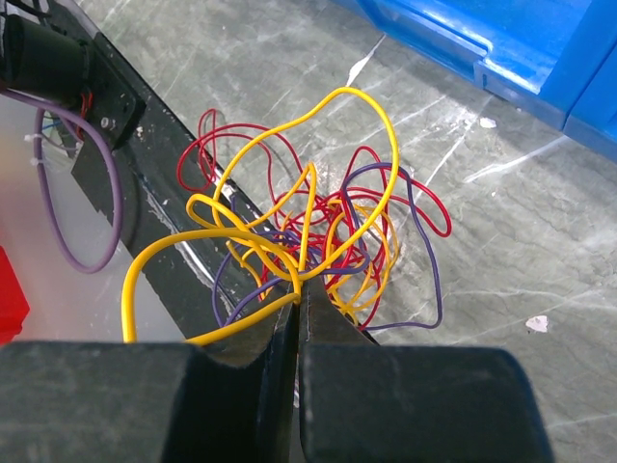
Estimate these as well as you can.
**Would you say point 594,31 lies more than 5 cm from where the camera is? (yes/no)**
Yes

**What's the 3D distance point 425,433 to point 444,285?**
Around 19.2 cm, point to point.

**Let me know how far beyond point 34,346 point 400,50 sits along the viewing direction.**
Depth difference is 19.1 cm.

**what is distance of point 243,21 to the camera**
Somewhere near 28.5 cm.

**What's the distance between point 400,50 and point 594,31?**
The distance is about 12.6 cm.

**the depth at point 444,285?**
Point 444,285 sits about 21.0 cm away.

